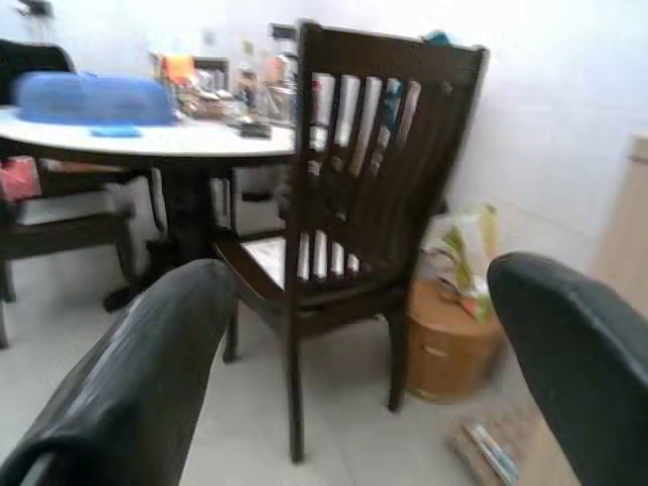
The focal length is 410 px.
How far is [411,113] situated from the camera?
737mm

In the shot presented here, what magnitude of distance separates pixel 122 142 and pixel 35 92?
37.6cm

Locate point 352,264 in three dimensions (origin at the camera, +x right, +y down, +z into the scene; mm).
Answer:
(62, 57, 885)

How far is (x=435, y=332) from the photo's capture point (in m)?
1.02

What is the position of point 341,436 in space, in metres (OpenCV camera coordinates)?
(0.043, 0.483, 0.994)

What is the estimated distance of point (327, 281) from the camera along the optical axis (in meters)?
0.84

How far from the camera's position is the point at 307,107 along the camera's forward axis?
621 millimetres

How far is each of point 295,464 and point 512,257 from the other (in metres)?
0.97

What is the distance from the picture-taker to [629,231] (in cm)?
41.6

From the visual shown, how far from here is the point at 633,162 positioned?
0.42 m

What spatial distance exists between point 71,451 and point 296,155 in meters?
0.61

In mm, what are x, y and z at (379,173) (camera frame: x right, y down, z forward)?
(103, -121, 770)

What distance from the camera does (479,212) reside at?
1.07 meters

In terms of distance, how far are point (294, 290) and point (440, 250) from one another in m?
0.51

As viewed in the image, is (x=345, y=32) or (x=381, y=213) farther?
(x=381, y=213)

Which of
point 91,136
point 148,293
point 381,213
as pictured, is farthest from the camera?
point 91,136

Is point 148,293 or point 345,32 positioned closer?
point 148,293

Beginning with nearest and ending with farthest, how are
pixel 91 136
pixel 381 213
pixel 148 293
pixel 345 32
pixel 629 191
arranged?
pixel 148 293 → pixel 629 191 → pixel 345 32 → pixel 381 213 → pixel 91 136

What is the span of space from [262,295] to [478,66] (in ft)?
2.04

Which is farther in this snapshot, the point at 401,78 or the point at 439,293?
the point at 439,293

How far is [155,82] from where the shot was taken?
1.28 metres

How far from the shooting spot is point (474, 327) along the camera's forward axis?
1.02 meters

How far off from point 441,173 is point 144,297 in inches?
32.08
